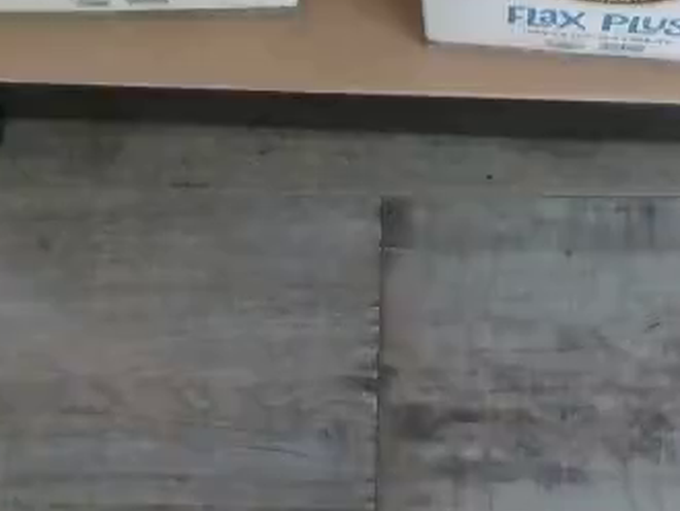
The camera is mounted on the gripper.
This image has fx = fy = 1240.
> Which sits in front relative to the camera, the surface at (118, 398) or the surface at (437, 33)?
The surface at (437, 33).
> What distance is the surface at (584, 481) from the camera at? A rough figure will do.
511 mm.
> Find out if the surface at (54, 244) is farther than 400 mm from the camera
Yes.
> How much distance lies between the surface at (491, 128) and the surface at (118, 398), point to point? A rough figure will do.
195 mm.
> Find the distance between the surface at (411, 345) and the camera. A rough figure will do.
526 mm.
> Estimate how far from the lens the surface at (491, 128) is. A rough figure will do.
513 mm.
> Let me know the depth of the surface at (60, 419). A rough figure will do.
542 mm.
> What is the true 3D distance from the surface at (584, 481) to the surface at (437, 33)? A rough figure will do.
196 mm.
